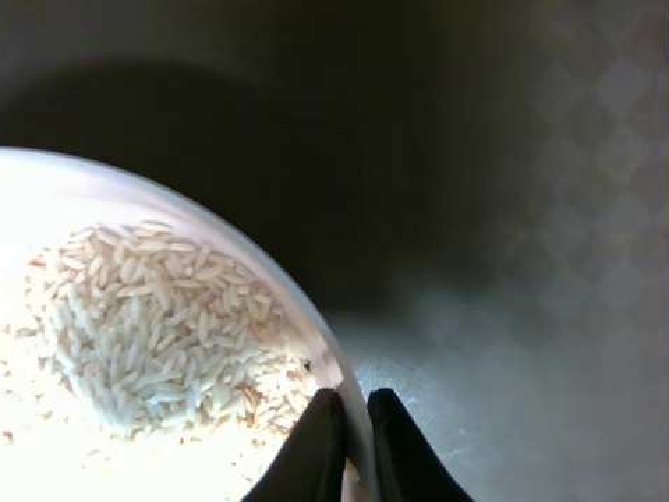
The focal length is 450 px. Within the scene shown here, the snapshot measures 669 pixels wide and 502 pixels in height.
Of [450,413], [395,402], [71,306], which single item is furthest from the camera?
[450,413]

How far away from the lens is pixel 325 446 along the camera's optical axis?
0.069 meters

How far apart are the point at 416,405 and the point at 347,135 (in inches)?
3.00

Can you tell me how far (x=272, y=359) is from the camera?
4.41 inches

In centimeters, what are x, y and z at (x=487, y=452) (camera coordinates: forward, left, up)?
(13.0, -4.5, -5.9)

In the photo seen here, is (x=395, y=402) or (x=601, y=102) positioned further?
(x=601, y=102)

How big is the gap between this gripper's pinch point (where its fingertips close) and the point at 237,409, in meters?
0.031

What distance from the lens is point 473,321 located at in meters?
0.124

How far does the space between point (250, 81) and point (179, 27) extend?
0.81 inches

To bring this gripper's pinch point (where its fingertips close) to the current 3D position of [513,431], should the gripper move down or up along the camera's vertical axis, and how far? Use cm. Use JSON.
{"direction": "down", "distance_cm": 1.9}

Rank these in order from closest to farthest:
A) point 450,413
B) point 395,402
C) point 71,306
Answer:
point 395,402 → point 71,306 → point 450,413

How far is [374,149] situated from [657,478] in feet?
0.433

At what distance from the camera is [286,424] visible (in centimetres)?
11.4

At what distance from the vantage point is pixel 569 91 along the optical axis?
0.114 metres

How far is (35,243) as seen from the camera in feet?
0.336

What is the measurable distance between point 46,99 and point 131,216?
37 millimetres

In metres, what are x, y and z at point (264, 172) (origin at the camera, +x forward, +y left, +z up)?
(0.115, 0.018, 0.020)

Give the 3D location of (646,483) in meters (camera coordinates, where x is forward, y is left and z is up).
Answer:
(0.134, -0.096, -0.071)

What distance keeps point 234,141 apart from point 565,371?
111 mm

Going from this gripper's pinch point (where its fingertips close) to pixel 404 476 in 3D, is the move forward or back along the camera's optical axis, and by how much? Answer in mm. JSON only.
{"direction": "back", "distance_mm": 36}

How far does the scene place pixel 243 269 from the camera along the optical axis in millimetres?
109

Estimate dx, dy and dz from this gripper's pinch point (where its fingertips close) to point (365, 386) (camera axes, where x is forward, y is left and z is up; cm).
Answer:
(3.1, -0.6, -0.4)

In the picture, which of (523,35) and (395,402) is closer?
(395,402)

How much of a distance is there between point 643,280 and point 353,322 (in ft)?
0.270

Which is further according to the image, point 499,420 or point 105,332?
point 499,420

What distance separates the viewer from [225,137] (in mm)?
113

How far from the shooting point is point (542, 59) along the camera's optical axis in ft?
0.369
